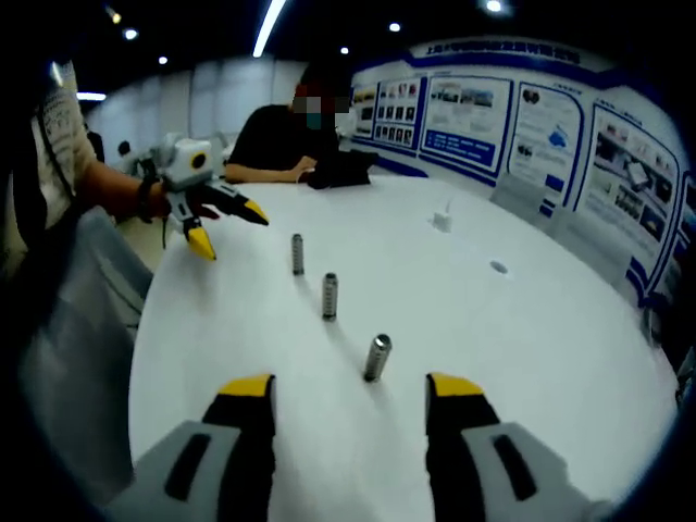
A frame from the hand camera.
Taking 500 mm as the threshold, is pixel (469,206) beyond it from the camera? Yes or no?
yes
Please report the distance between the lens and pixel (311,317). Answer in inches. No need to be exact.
Its depth is about 10 in.
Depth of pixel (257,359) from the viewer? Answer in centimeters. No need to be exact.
The camera is 19 cm from pixel (257,359).
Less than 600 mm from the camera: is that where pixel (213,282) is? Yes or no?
yes
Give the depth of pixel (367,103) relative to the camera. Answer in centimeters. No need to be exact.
Approximately 329 cm.
